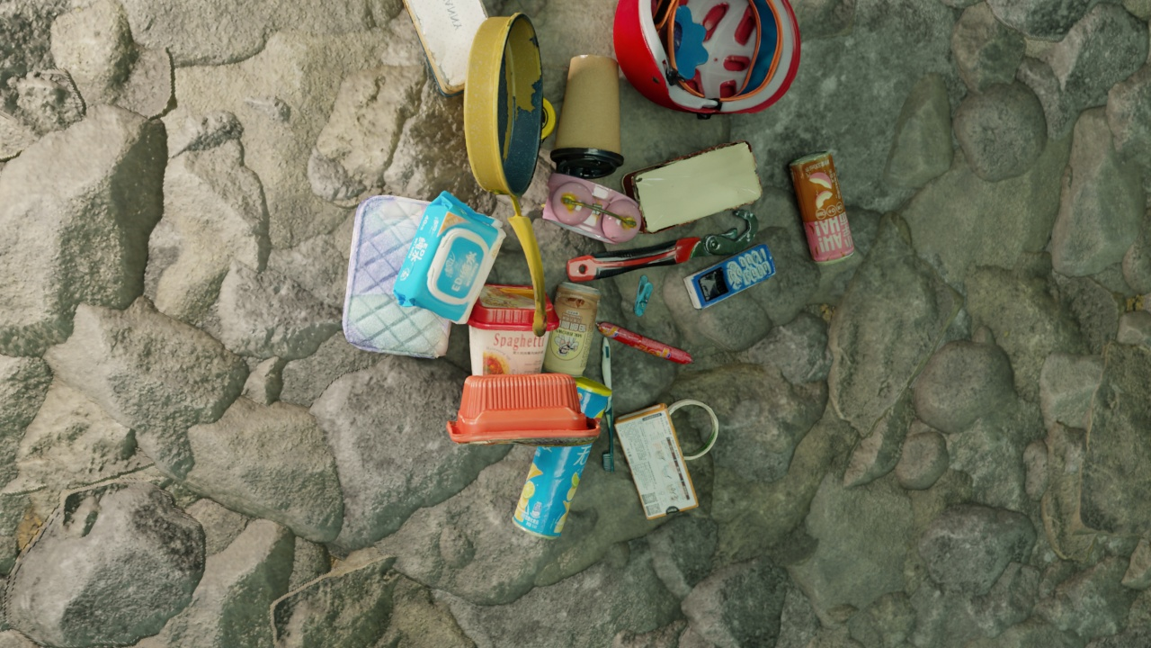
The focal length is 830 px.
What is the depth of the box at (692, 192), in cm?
107.4
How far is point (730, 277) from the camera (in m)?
1.12
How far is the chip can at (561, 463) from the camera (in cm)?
109.6
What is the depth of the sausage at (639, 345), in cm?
112.4
